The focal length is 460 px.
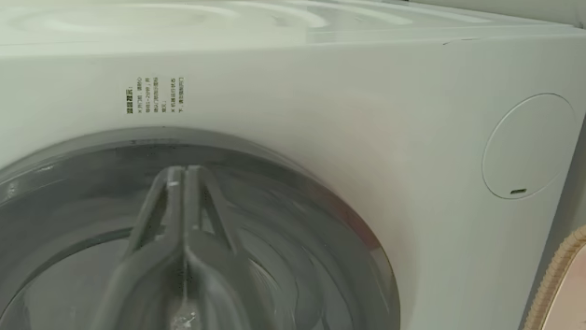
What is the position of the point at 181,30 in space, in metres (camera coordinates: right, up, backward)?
(-0.113, 0.137, -0.453)

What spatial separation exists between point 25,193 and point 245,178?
0.186 metres

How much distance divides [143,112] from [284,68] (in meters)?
0.127

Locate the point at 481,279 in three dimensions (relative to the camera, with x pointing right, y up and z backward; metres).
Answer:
(0.213, -0.131, -0.574)

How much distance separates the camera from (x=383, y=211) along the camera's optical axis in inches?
19.28

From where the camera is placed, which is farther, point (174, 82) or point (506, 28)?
point (506, 28)

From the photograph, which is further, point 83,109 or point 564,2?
point 564,2

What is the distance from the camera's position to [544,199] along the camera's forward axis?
56.1cm

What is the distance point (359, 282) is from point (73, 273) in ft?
0.918

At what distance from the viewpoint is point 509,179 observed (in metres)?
0.531

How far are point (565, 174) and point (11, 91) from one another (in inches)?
22.30

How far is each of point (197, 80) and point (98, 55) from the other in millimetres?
83

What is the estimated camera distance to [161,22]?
503 millimetres

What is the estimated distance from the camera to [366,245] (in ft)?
1.499

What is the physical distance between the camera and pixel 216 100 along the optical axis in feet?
1.287

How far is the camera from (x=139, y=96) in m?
0.368

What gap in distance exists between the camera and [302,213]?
1.397 ft

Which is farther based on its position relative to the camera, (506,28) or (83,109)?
(506,28)

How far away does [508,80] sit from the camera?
0.485 m

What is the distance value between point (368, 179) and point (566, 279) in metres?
0.179

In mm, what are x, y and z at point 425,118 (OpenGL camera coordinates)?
(123, 45, -469)
